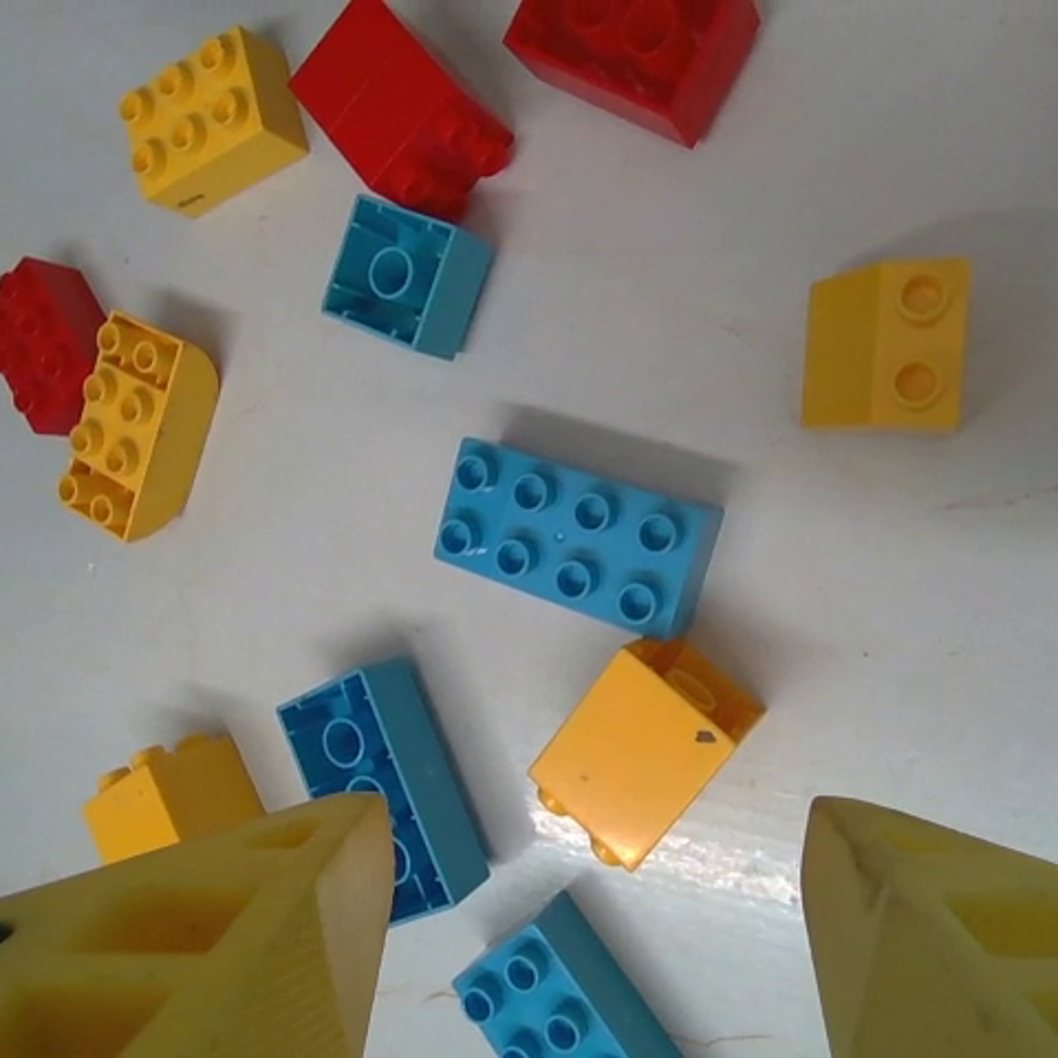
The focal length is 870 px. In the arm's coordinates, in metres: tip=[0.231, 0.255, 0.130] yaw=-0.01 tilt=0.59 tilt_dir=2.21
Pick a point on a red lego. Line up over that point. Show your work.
Red lego: pixel (422, 142)
Going straight down, the gripper lands at: (784, 672)
Gap right in the image: about -0.081 m
Gap up in the image: about 0.124 m
Image right, in the arm's axes = (cos(yaw), sin(yaw)) = (cos(-0.01), sin(-0.01)) = (1.000, -0.010)
Image up, in the arm's axes = (-sin(yaw), cos(yaw)) = (0.010, 1.000)
Move = gap right * image right + gap up * image up = -0.081 * (1.000, -0.010) + 0.124 * (0.010, 1.000) = (-0.080, 0.125) m
Target = tip + move = (0.231, 0.255) + (-0.080, 0.125) = (0.151, 0.380) m
Length of the move = sqrt((-0.080)^2 + 0.125^2) = 0.148 m
Already lined up (within 0.02 m)? 0.148 >= 0.02, so no
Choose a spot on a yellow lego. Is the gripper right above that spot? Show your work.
Yellow lego: pixel (662, 721)
Going straight down, the gripper lands at: (784, 672)
Gap right in the image: about -0.020 m
Gap up in the image: about -0.007 m
Image right, in the arm's axes = (cos(yaw), sin(yaw)) = (cos(-0.01), sin(-0.01)) = (1.000, -0.010)
Image up, in the arm's axes = (-sin(yaw), cos(yaw)) = (0.010, 1.000)
Move = gap right * image right + gap up * image up = -0.020 * (1.000, -0.010) + (-0.007) * (0.010, 1.000) = (-0.020, -0.007) m
Target = tip + move = (0.231, 0.255) + (-0.020, -0.007) = (0.211, 0.248) m
Length of the move = sqrt((-0.020)^2 + (-0.007)^2) = 0.021 m
Lined up (within 0.02 m)? 0.021 >= 0.02, so no
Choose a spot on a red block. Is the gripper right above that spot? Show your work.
Red block: pixel (40, 325)
Going straight down, the gripper lands at: (784, 672)
Gap right in the image: about -0.224 m
Gap up in the image: about 0.095 m
Image right, in the arm's axes = (cos(yaw), sin(yaw)) = (cos(-0.01), sin(-0.01)) = (1.000, -0.010)
Image up, in the arm's axes = (-sin(yaw), cos(yaw)) = (0.010, 1.000)
Move = gap right * image right + gap up * image up = -0.224 * (1.000, -0.010) + 0.095 * (0.010, 1.000) = (-0.223, 0.097) m
Target = tip + move = (0.231, 0.255) + (-0.223, 0.097) = (0.008, 0.352) m
Length of the move = sqrt((-0.223)^2 + 0.097^2) = 0.243 m
Lined up (within 0.02 m)? 0.243 >= 0.02, so no
